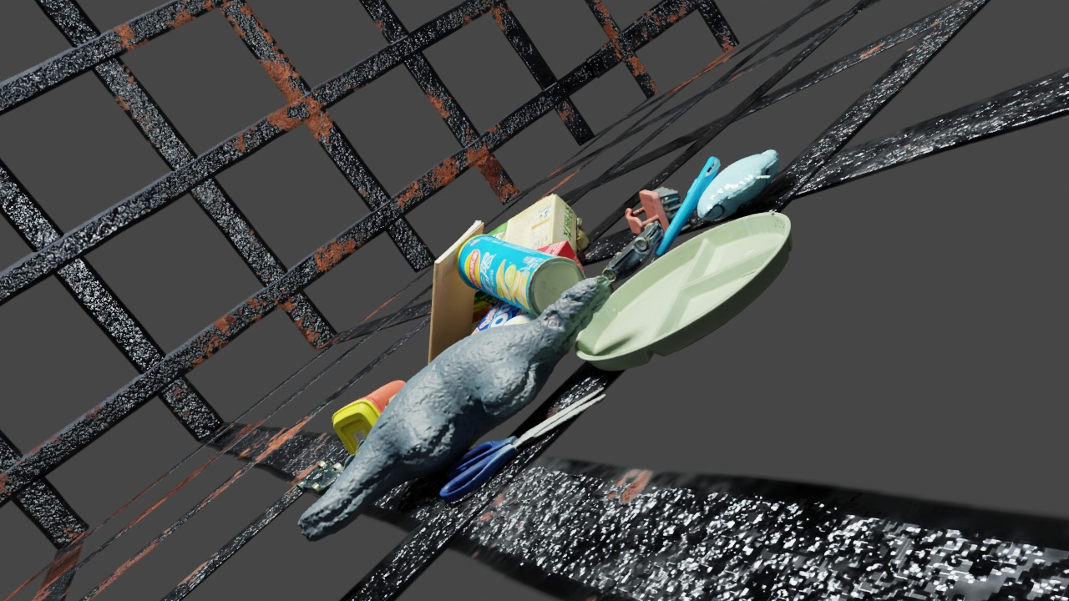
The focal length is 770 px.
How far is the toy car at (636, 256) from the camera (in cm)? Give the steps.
Opposite edges: (607, 280), (661, 227)
Real size across the view ≈ 9.2 cm
Size in pixels = sqrt((661 - 607)^2 + (280 - 227)^2) = 76 px
Depth = focal length * real size / size in pixels = 770 * 9.2 / 76 = 93.2 cm
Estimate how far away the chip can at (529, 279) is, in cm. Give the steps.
Opposite edges: (463, 244), (582, 280)
Real size across the view ≈ 14.2 cm
Size in pixels = sqrt((582 - 463)^2 + (280 - 244)^2) = 124 px
Depth = focal length * real size / size in pixels = 770 * 14.2 / 124 = 88.2 cm
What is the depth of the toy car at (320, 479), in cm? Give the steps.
Opposite edges: (306, 491), (336, 462)
Real size across the view ≈ 5.1 cm
Size in pixels = sqrt((336 - 306)^2 + (491 - 462)^2) = 42 px
Depth = focal length * real size / size in pixels = 770 * 5.1 / 42 = 93.5 cm
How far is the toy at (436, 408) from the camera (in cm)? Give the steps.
Opposite edges: (299, 519), (610, 283)
Real size across the view ≈ 37.5 cm
Size in pixels = sqrt((610 - 299)^2 + (519 - 283)^2) = 390 px
Depth = focal length * real size / size in pixels = 770 * 37.5 / 390 = 74.0 cm
